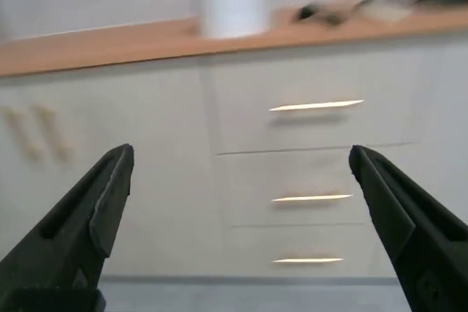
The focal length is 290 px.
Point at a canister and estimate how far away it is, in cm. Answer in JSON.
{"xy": [234, 16], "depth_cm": 50.6}
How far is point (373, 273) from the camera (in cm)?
86.8
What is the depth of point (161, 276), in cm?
104.7
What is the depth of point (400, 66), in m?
0.53
